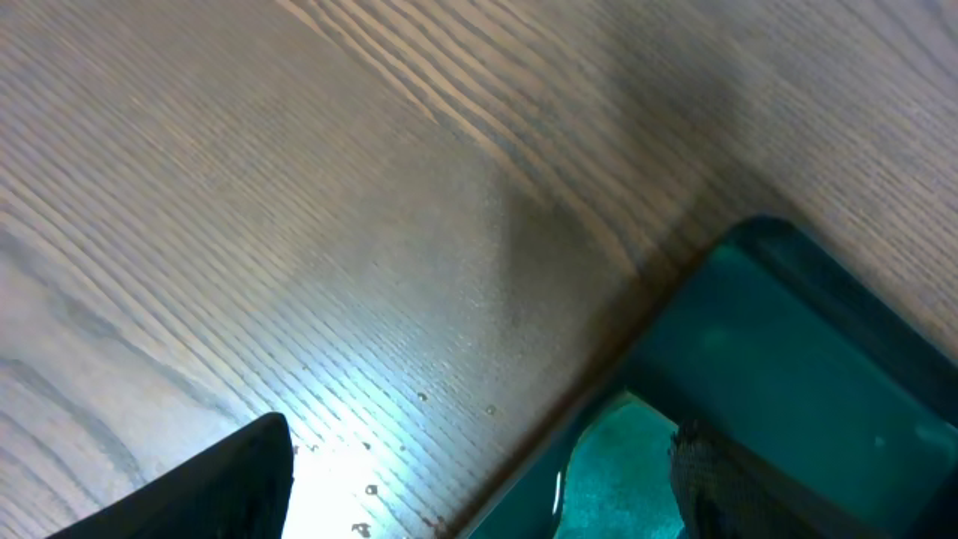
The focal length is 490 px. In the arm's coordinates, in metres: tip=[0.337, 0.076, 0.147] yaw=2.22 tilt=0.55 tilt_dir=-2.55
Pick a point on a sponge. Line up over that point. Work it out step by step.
Sponge: at (621, 472)
Spot straight below the gripper: (468, 365)
Gap right in the image ≈ 0.070 m
Gap up in the image ≈ -0.045 m
Image right, in the arm's axes = (cos(yaw), sin(yaw)) = (cos(2.22), sin(2.22)) = (-0.605, 0.797)
Image up, in the arm's axes = (-sin(yaw), cos(yaw)) = (-0.797, -0.605)
Move = gap right × image right + gap up × image up = 0.070 × (-0.605, 0.797) + (-0.045) × (-0.797, -0.605) = (-0.006, 0.083) m
Target = tip + move = (0.337, 0.076) + (-0.006, 0.083) = (0.331, 0.159) m
Length of the move = √((-0.006)² + 0.083²) = 0.083 m
Lined up before moving (within 0.02 m)? 0.083 ≥ 0.02, so no
